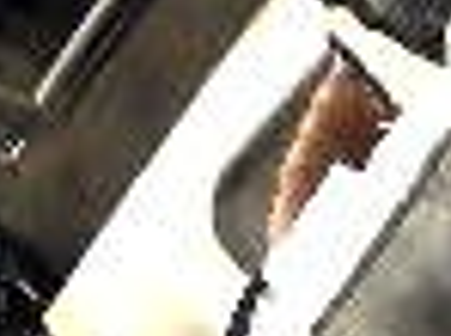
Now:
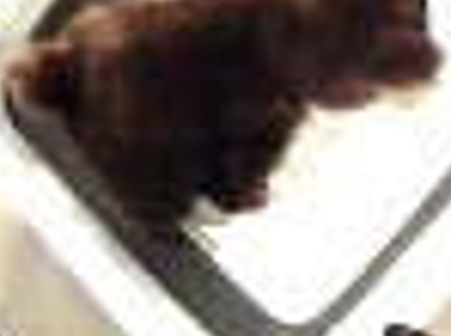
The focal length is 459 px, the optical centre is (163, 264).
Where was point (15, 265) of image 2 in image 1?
out of view
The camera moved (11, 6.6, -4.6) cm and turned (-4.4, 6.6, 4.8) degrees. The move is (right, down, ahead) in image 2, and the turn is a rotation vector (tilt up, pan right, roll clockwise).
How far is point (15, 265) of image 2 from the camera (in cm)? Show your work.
In image 1: out of view, so can't triangulate
Estimated depth ≈ 43.2 cm
